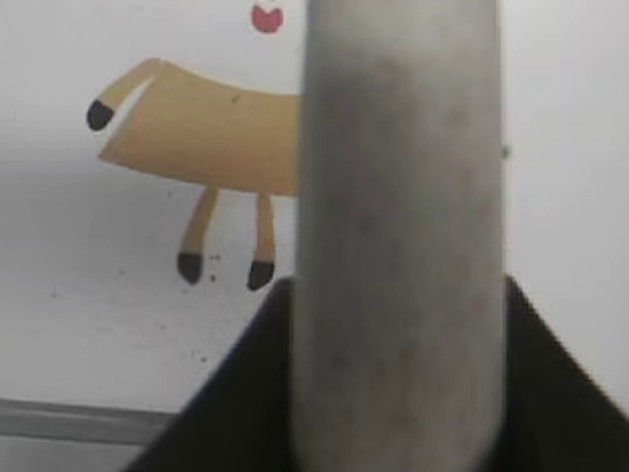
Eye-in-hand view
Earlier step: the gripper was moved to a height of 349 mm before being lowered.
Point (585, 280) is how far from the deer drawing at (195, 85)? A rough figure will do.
4 inches.

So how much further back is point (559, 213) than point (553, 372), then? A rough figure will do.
5 inches.

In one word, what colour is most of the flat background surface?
White

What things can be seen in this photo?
A partly hidden drawing of a tan animal with dark hooves, a small red heart, scattered dark specks, a blurry pale upright object and dark shapes at the bottom edge.

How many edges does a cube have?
Twelve edges

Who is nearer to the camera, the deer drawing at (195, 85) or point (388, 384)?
Point (388, 384).

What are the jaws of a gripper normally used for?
Grasping and holding objects

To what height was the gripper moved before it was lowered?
The gripper was moved to a height of 349 mm.

